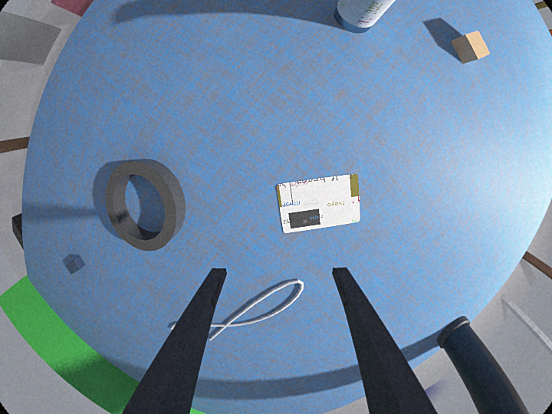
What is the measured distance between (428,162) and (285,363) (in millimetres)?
384

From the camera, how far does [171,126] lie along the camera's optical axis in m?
0.193

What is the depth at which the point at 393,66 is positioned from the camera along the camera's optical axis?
16.8 cm

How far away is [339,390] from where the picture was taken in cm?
35.3

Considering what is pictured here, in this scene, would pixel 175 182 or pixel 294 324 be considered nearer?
pixel 175 182

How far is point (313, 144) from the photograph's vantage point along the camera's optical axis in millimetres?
198

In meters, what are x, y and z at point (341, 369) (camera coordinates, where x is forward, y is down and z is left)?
(0.316, 0.321, -0.130)

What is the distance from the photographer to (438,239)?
0.229 metres

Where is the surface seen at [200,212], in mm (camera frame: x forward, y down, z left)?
(221, 6, 83)

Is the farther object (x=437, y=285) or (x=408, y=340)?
(x=408, y=340)

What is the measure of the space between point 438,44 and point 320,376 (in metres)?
0.591

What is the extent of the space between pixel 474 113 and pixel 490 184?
0.114 meters

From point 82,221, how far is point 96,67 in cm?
22.9

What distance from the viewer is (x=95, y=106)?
18.1 cm

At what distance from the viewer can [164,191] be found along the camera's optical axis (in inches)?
7.46

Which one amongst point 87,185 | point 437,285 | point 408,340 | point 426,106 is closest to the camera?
point 426,106

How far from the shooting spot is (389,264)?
23.9 centimetres
